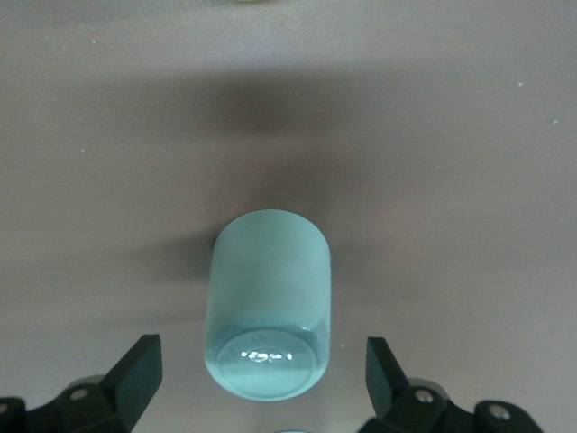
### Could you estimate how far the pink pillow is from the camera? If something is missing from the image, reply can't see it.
can't see it

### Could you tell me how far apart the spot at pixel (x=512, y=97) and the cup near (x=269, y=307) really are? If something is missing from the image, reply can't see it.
17 cm

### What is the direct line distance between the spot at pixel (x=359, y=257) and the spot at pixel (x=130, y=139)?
15 cm

